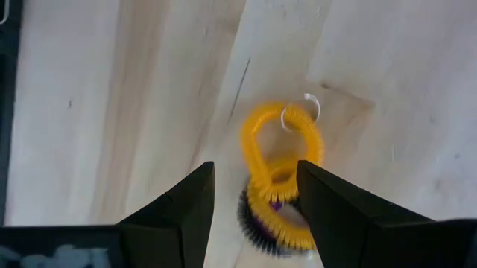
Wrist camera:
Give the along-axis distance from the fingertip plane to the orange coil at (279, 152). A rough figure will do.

Approximately 4 centimetres.

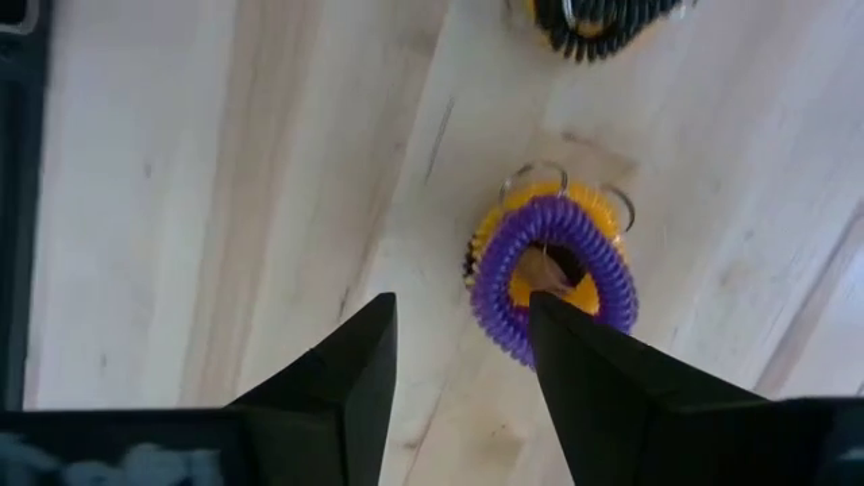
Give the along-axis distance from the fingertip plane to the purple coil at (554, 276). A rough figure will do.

Approximately 4 centimetres.

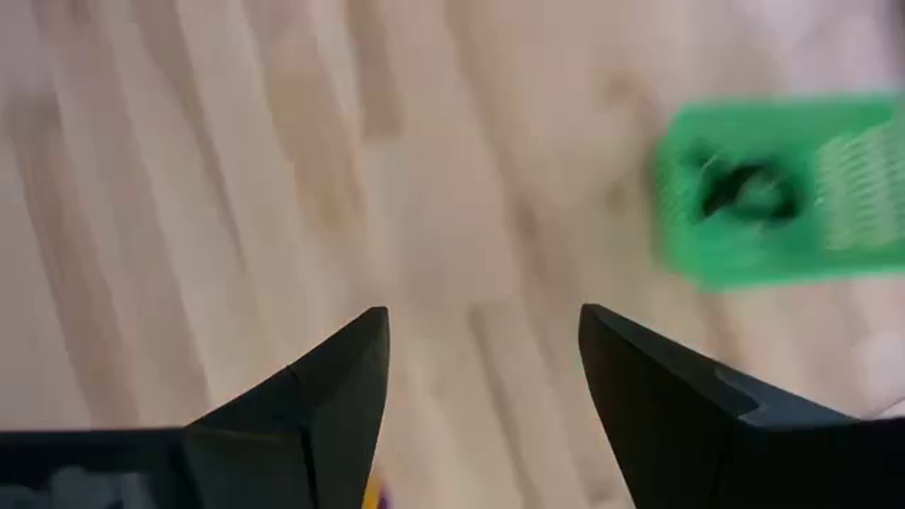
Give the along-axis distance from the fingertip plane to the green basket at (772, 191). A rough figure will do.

Approximately 23 centimetres.

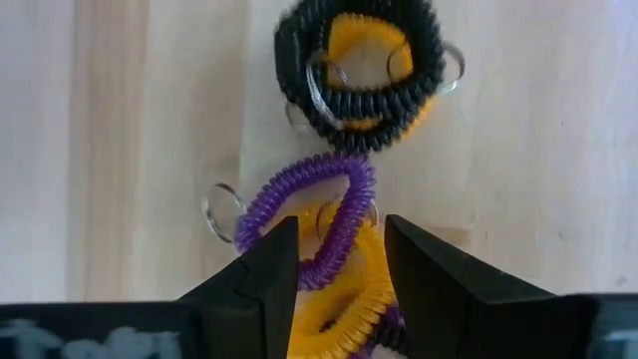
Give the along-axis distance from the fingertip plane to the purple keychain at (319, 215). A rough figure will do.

Approximately 1 centimetre.

